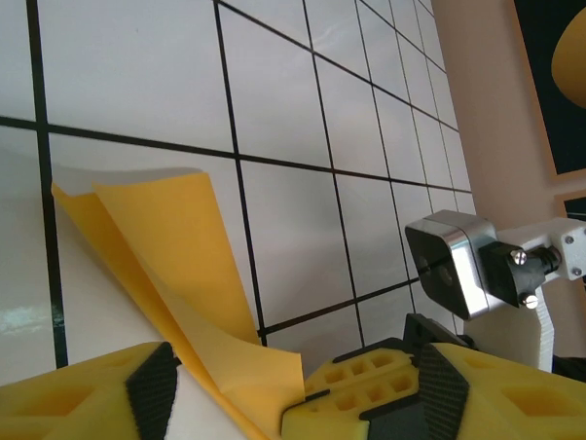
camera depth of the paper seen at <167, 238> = 17.6 centimetres
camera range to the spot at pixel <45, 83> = 15.0 centimetres
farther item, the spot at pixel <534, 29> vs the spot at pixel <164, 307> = the spot at pixel <534, 29>
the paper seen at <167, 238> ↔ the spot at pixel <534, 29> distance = 69.5 centimetres
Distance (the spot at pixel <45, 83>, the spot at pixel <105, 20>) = 4.7 centimetres
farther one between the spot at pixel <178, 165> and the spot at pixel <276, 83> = the spot at pixel <276, 83>
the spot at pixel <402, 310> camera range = 34.4 centimetres
